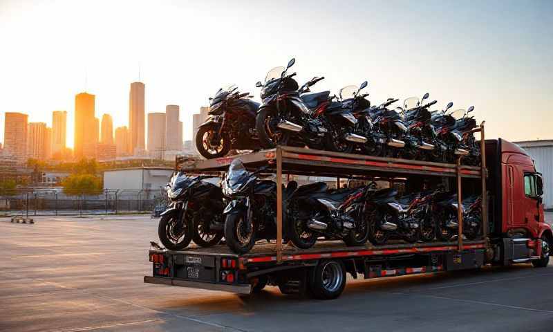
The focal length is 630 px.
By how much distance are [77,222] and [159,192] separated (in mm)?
27602

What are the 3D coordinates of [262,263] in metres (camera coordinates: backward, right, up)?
(-9.44, -0.21, -1.46)

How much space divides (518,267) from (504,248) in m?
2.08

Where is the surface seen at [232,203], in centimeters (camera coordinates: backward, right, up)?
(-963, -67, -58)

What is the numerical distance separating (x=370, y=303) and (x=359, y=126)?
3679 mm

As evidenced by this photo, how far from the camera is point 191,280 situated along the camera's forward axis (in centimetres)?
975

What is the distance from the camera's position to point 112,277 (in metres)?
13.5

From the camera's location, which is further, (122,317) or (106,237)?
(106,237)

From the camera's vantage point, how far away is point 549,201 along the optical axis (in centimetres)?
4384

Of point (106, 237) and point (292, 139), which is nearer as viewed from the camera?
point (292, 139)

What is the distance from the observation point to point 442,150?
46.3ft

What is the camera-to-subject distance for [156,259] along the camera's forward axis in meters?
10.4

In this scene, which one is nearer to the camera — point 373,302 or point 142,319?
point 142,319

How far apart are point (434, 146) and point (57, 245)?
13.4 metres

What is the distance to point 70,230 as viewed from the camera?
29.5 m

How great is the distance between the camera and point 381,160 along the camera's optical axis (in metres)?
11.5

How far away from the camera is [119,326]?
8.29m

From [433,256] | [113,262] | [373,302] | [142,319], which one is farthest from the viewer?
[113,262]

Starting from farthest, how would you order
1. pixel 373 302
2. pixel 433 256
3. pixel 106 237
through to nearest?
pixel 106 237 → pixel 433 256 → pixel 373 302

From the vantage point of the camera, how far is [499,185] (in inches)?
580

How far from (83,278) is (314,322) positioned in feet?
21.4

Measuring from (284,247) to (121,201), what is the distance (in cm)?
5167

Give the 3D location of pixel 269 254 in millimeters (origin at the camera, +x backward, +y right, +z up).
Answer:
(-9531, -100, -1335)
